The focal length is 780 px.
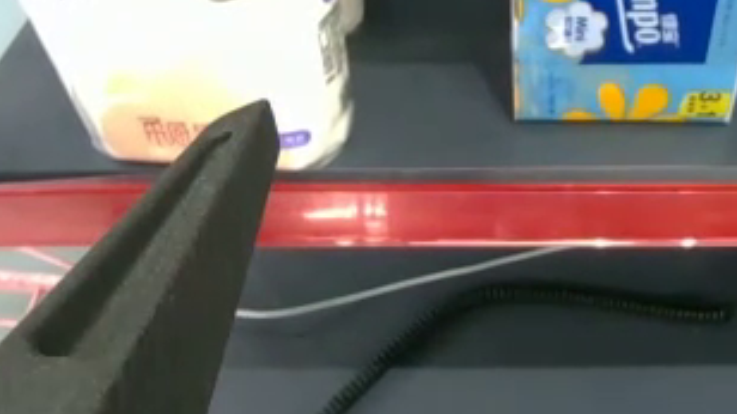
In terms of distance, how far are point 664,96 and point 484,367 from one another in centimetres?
43.7

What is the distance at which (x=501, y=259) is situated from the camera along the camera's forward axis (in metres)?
0.88

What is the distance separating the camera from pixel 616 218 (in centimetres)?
44.4

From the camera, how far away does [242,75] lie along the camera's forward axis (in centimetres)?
42.9

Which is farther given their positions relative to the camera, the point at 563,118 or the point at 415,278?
the point at 415,278

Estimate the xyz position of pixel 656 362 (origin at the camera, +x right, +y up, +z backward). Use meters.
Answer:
(0.292, -0.159, -0.774)

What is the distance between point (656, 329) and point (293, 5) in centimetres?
56.6

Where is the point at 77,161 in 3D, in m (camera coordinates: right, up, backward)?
(-0.167, 0.028, -0.508)

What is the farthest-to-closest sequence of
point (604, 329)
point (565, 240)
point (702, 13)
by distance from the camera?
point (604, 329) → point (565, 240) → point (702, 13)

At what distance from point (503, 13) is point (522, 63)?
4.77 inches

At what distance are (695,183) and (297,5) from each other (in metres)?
0.24

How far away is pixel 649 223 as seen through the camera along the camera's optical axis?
0.44 meters

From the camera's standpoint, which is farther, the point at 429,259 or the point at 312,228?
the point at 429,259

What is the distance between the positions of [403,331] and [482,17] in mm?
402

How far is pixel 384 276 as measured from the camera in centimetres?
88.8

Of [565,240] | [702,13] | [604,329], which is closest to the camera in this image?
[702,13]

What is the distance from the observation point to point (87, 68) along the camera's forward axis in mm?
451

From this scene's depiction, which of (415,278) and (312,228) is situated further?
(415,278)

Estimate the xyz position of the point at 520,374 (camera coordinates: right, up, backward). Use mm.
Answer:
(156, -169, -796)

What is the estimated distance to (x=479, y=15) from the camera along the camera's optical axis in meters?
0.55

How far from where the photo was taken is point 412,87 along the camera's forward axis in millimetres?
509

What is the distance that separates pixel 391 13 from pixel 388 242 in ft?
0.58

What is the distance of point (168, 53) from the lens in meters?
0.43
